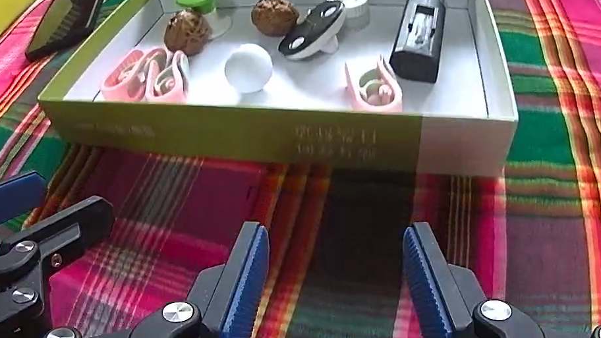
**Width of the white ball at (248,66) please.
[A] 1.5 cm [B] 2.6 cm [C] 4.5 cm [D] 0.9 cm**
B

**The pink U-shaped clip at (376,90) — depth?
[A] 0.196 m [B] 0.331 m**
A

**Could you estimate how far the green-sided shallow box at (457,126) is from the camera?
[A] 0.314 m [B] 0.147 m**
B

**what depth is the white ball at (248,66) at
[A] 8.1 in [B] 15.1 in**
A

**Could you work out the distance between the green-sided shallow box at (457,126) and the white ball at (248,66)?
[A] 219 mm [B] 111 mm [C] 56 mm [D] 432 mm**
B

